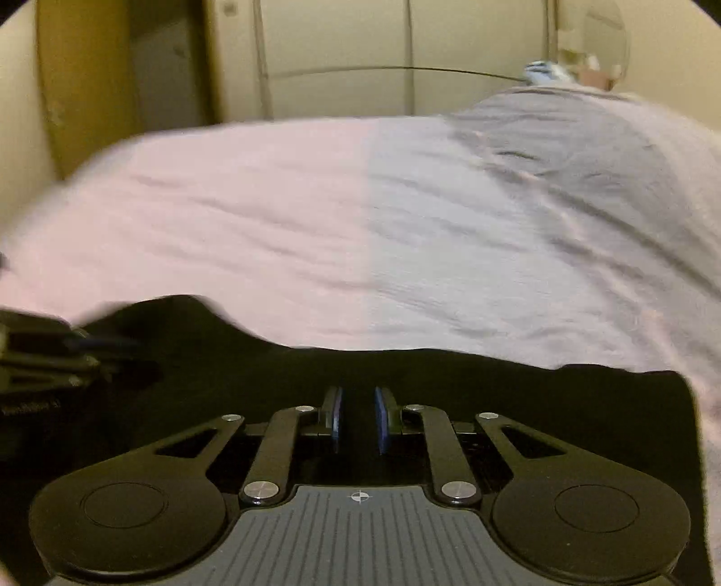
Depth estimate for the spot at (419, 49), please. Roughly is fine. Use a full sentence. The depth of the spot at (419, 49) is 153 cm.
Determine whether the spot at (472, 344) is positioned farther from the camera than the spot at (560, 450). Answer yes or no. Yes
Do you think the spot at (463, 434) or the spot at (286, 35) is closer to the camera? Use a full sentence. Measured from the camera, the closer of the spot at (463, 434) and the spot at (286, 35) is the spot at (463, 434).
Depth reading at the spot at (588, 200)? Roughly is fine. Use a full sentence. The distance from the camera to the spot at (588, 200) comes out to 38 cm.
Range to the spot at (286, 286)? Roughly is fine. Use a full sentence. The spot at (286, 286) sits 28 cm from the camera.
